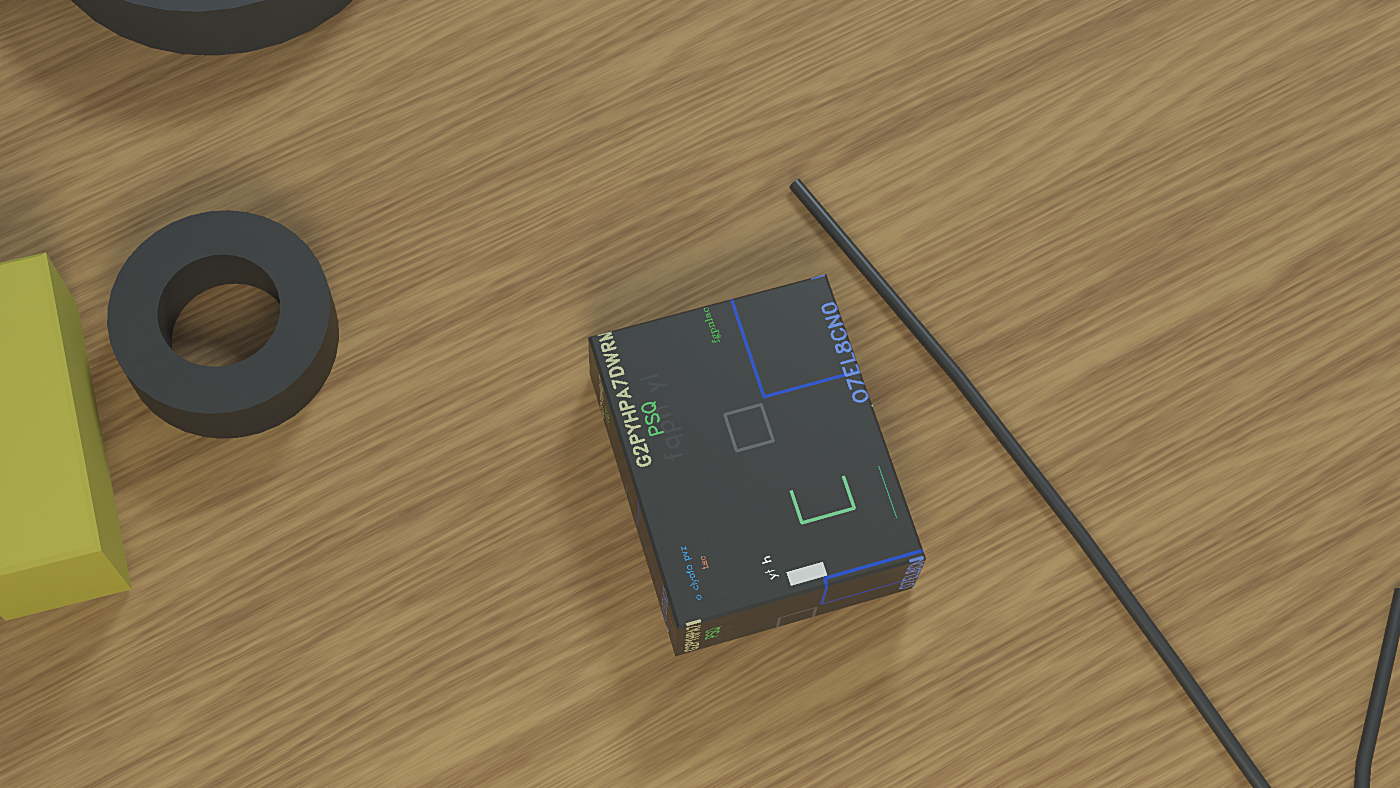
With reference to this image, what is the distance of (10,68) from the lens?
0.612m

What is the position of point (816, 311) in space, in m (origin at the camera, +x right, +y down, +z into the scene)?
(0.030, -0.021, 0.562)

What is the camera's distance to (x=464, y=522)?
568mm

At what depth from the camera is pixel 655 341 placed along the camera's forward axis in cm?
55.7

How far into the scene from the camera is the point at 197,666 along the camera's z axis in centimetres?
55.2

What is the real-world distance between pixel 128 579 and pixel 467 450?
9.3 cm

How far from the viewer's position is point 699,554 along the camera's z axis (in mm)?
537

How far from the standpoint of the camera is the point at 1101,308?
595 mm

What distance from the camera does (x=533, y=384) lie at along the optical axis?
1.910 feet

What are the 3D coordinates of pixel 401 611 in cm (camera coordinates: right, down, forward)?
(-7.7, 5.6, 55.9)

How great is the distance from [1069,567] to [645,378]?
12.3cm

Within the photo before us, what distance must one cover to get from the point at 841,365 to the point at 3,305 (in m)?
0.213

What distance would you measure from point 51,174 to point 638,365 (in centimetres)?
17.9

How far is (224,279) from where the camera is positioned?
1.926 feet

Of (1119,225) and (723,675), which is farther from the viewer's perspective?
(1119,225)

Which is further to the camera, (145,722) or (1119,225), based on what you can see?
(1119,225)

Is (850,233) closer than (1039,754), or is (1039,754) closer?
(1039,754)
